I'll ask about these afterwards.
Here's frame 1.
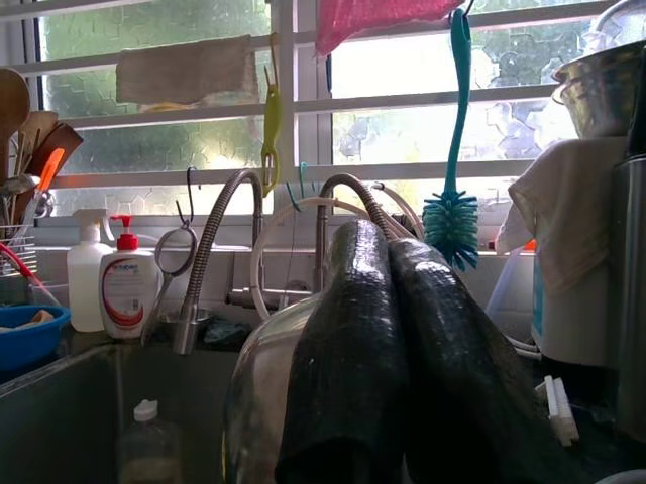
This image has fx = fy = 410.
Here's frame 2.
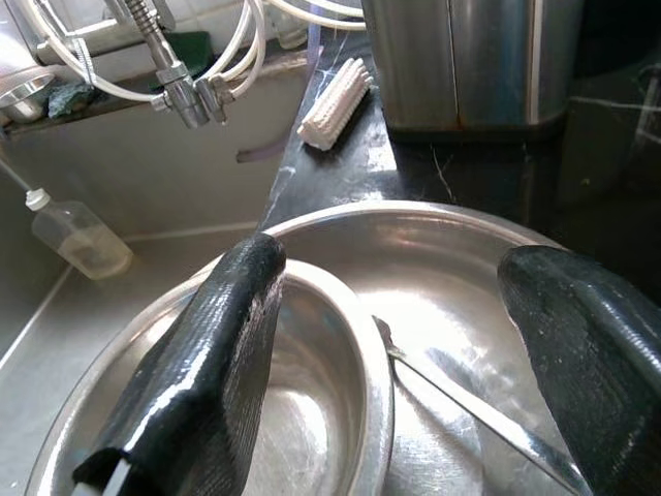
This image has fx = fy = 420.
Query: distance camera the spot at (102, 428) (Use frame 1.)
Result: 58.4 cm
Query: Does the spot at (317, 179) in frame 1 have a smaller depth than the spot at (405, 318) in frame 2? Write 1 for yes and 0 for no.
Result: 0
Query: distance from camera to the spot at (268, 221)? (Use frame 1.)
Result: 57.3 cm
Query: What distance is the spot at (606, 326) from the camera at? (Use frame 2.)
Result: 6.2 cm
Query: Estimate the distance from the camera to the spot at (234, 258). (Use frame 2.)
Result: 8.1 cm
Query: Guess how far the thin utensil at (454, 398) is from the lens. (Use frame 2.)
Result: 14.0 cm
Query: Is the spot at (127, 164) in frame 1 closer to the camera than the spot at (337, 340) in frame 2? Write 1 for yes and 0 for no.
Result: 0
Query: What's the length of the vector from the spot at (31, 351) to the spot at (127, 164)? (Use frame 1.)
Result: 40.1 cm
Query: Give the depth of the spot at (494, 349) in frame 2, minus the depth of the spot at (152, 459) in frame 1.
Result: -38.2 cm
